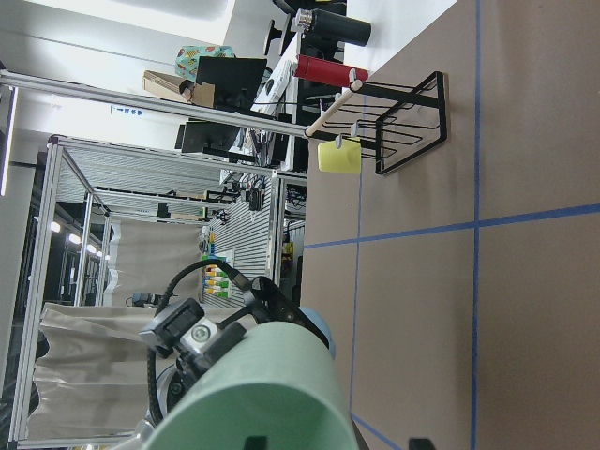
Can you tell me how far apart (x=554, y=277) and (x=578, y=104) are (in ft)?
0.683

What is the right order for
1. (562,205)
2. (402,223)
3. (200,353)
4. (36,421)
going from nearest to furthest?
(200,353) → (562,205) → (402,223) → (36,421)

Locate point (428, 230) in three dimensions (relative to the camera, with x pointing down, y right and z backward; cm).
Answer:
(1.2, 23.1, -77.7)

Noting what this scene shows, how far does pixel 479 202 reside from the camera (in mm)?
660

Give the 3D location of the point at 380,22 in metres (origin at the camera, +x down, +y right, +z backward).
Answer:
(-0.589, 0.234, -1.270)

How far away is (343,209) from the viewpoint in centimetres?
114.2

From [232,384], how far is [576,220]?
0.483 m

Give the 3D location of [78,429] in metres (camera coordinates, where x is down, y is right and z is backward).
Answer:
(0.784, -0.843, -1.635)

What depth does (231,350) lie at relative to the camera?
24.4cm

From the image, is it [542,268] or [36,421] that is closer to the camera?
[542,268]

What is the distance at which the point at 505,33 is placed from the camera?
63.7cm

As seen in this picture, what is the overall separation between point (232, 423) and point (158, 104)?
1.221 m

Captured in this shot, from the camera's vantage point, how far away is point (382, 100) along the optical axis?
0.994 meters

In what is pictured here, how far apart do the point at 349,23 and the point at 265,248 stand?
111.9cm

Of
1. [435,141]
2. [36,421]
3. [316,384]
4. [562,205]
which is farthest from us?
[36,421]

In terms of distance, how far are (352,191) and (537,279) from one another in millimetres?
598

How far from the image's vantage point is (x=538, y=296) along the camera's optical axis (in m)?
0.543

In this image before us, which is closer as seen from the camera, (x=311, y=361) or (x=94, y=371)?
(x=311, y=361)

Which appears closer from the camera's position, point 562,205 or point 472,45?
point 562,205

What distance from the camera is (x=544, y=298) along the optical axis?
21.08 inches

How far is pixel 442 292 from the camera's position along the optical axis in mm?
727

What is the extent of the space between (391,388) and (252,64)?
1651 millimetres

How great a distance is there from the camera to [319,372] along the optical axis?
0.206 metres
